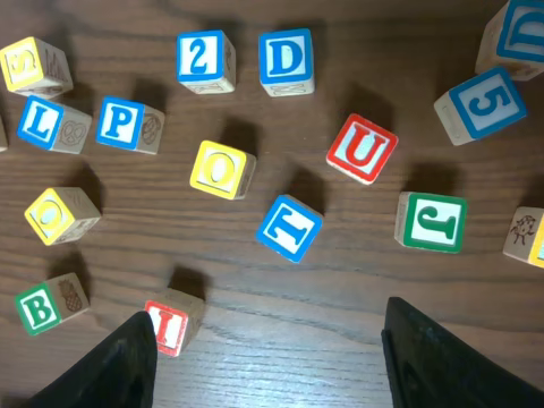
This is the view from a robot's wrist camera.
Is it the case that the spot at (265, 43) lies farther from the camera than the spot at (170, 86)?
Nope
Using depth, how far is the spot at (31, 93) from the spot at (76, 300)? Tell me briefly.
My estimate is 15.3 centimeters.
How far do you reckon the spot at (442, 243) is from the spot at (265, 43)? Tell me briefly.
15.0 centimeters
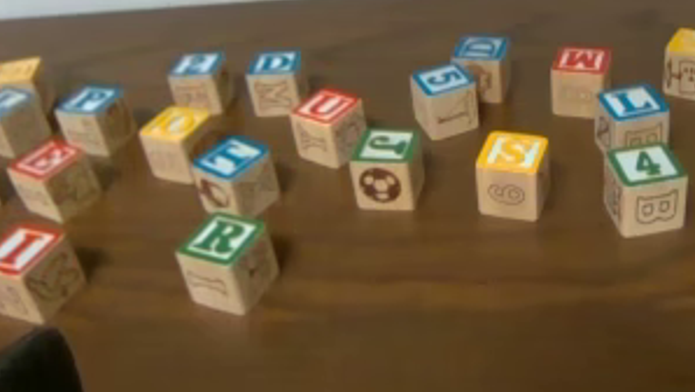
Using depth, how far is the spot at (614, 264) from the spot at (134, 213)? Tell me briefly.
My estimate is 25.0 centimeters.
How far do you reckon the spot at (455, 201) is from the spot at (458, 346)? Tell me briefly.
9.2 centimeters
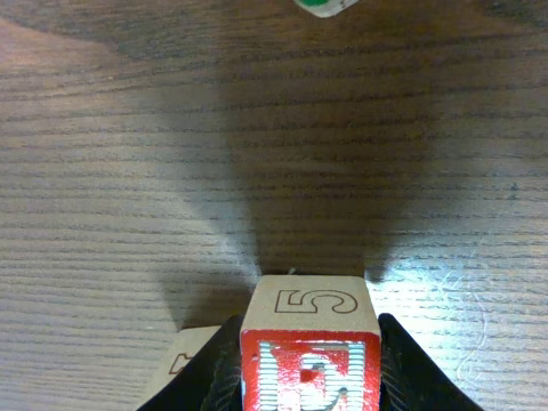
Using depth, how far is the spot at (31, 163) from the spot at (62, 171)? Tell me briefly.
My estimate is 0.9 centimeters.
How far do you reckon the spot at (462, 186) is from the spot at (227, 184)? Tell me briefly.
6.0 centimeters
